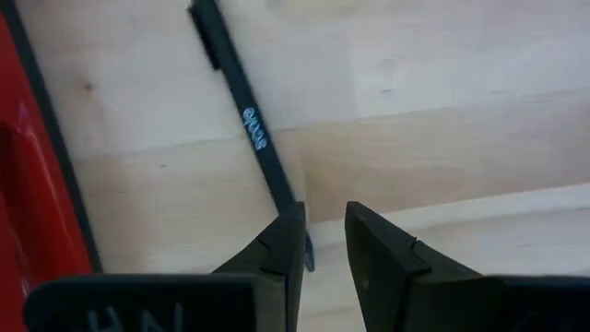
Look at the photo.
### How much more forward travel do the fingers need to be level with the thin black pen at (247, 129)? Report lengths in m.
0.039 meters

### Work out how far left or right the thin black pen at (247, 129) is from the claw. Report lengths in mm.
33 millimeters to the left

